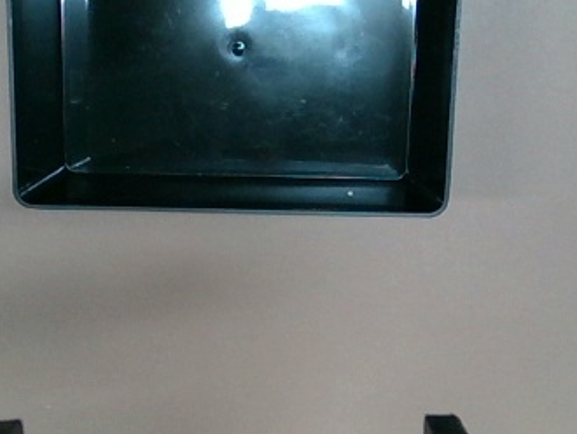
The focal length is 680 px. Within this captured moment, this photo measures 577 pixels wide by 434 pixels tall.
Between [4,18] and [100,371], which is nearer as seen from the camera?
[4,18]

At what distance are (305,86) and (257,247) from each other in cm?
14.8

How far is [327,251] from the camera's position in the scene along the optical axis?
0.61 metres

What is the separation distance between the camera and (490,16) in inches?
22.15

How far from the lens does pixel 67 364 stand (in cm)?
62.9

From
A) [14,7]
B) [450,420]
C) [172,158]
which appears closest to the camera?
[450,420]

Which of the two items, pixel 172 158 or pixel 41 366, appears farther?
pixel 41 366

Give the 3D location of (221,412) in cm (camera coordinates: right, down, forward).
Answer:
(-6.4, 18.2, 64.3)

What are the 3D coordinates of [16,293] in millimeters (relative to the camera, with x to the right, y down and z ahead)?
(-248, 69, 612)

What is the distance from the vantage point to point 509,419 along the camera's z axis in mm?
650

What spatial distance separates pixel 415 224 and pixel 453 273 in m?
0.06

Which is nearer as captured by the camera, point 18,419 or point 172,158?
point 172,158

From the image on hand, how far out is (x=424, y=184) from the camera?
0.55m

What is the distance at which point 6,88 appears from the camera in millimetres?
570

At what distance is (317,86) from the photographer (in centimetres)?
57.4

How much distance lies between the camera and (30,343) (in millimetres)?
623

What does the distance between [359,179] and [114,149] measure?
0.705ft

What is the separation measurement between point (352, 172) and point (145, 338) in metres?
0.24

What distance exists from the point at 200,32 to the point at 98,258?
0.22m

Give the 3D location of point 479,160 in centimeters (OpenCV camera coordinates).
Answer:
(16.6, -5.0, 59.1)

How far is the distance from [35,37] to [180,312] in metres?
0.27

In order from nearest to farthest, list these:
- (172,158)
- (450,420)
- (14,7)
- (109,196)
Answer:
(450,420) → (14,7) → (109,196) → (172,158)

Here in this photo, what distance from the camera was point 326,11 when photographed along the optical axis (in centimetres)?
55.9
